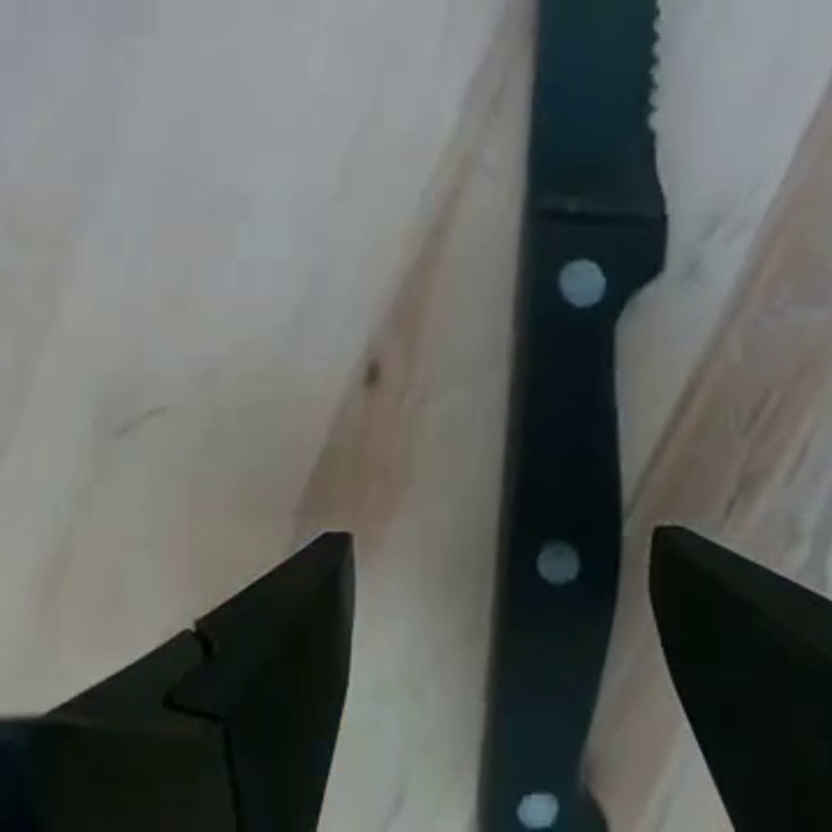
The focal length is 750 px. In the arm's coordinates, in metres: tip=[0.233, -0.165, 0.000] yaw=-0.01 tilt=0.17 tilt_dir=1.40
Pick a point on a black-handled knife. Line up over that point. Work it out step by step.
Black-handled knife: at (560, 532)
Where the gripper would land: (486, 526)
Error right in the picture ≈ 0.012 m
Error up in the picture ≈ 0.000 m
Picture right, in the arm's axes = (cos(yaw), sin(yaw)) = (cos(-0.01), sin(-0.01)) = (1.000, -0.010)
Picture up, in the arm's axes = (-sin(yaw), cos(yaw)) = (0.010, 1.000)
Move = error right × picture right + error up × picture up = 0.012 × (1.000, -0.010) + 0.000 × (0.010, 1.000) = (0.012, 0.000) m
New position = tip + move = (0.233, -0.165) + (0.012, 0.000) = (0.245, -0.165) m
Distance to move = √(0.012² + 0.000²) = 0.012 m
Lined up before moving (within 0.02 m)? 0.012 < 0.02, so yes
